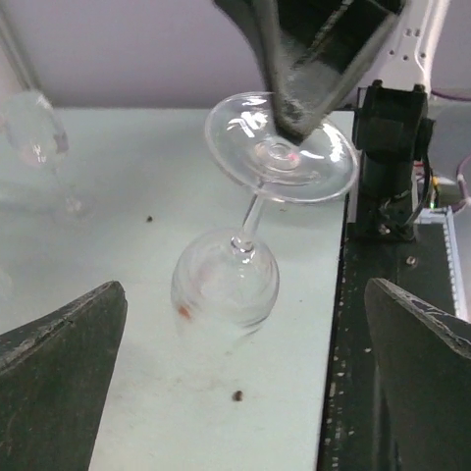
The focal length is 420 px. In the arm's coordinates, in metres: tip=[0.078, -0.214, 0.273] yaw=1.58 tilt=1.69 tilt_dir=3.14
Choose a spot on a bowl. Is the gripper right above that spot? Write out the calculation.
Bowl: pixel (226, 285)
Going straight down, the gripper lands: below the picture
Offset right in the picture ≈ -0.017 m
Offset up in the picture ≈ 0.058 m
Picture right, in the arm's axes = (cos(yaw), sin(yaw)) = (cos(1.58), sin(1.58)) = (-0.009, 1.000)
Picture up, in the arm's axes = (-sin(yaw), cos(yaw)) = (-1.000, -0.009)
Move = offset right × picture right + offset up × picture up = -0.017 × (-0.009, 1.000) + 0.058 × (-1.000, -0.009) = (-0.058, -0.018) m
New position = tip + move = (0.078, -0.214) + (-0.058, -0.018) = (0.020, -0.232) m
Distance to move = √((-0.058)² + (-0.018)²) = 0.061 m
Lined up (within 0.02 m)? 0.061 ≥ 0.02, so no
